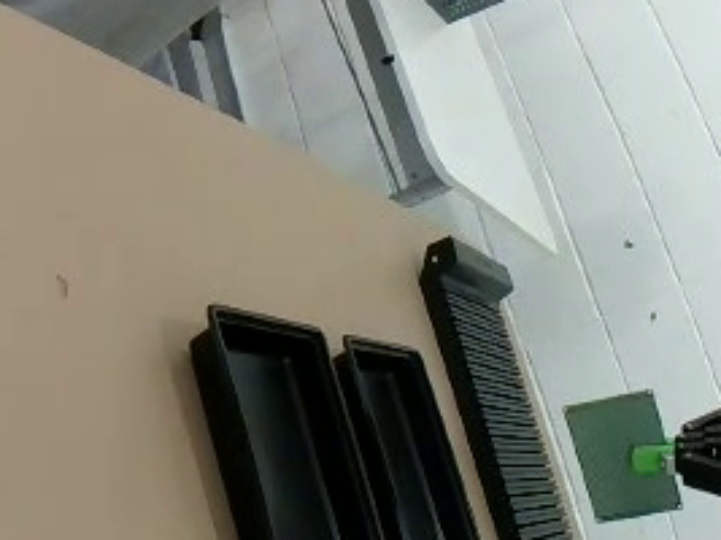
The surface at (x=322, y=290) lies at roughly 31.0 inches from the camera.
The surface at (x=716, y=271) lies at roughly 77.9 inches from the camera.
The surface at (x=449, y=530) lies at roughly 30.6 inches from the camera.
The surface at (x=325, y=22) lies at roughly 104.8 inches from the camera.
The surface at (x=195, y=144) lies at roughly 27.4 inches from the camera.
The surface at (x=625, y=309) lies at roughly 81.4 inches from the camera.
